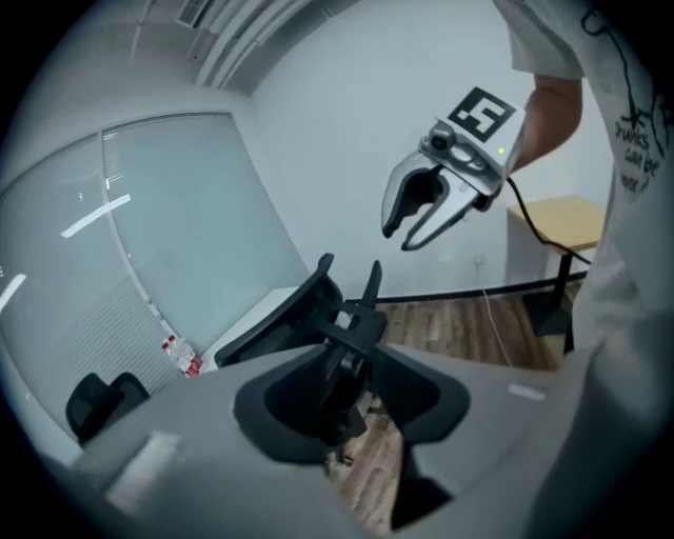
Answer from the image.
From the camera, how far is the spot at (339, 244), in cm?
141.4 centimetres from the camera.
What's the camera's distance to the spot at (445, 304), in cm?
Close to 128.7 centimetres.
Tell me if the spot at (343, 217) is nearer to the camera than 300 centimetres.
Yep.
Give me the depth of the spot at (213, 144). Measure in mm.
That's 830 millimetres.
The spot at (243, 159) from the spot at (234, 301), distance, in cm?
About 114.7 centimetres, straight-line.
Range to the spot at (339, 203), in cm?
About 121.8 centimetres from the camera.
